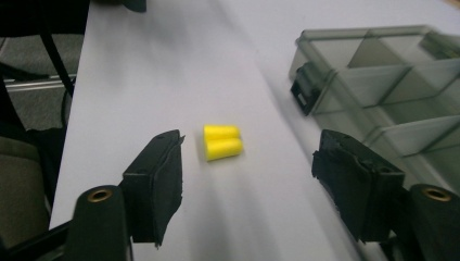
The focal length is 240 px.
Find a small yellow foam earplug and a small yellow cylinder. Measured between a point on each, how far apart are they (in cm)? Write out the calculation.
Small yellow foam earplug: pixel (220, 135), depth ≈ 15.3 cm
Small yellow cylinder: pixel (226, 148), depth ≈ 14.8 cm
Gap in the image plane ≈ 0.9 cm
Depth gap = 15.3 - 14.8 = 0.5 cm
Total distance = √(gap in the image plane² + depth gap²) = √(0.9² + 0.5²) = 1.0 cm
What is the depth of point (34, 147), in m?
0.224
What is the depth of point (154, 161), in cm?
7.2
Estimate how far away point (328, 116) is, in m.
0.162
